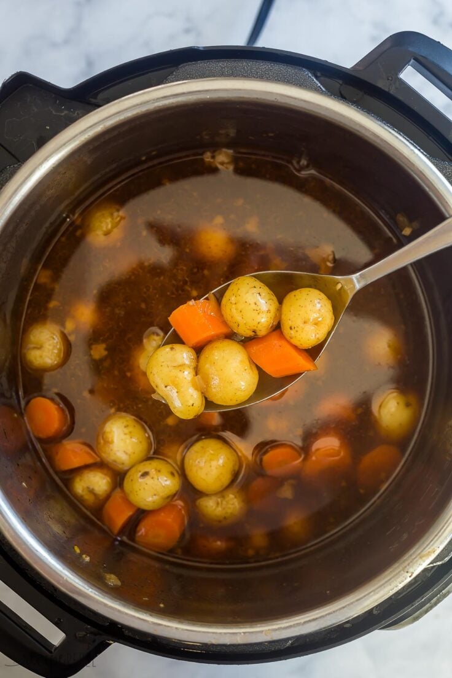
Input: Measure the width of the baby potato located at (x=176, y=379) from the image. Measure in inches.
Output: 0.8 inches
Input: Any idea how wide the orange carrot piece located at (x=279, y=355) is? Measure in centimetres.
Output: 1.9 centimetres
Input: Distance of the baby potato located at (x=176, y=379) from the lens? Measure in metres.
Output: 0.416 metres
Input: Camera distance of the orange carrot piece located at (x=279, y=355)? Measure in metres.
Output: 0.429 metres
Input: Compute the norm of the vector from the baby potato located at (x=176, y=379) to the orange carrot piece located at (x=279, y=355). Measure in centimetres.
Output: 5.0 centimetres
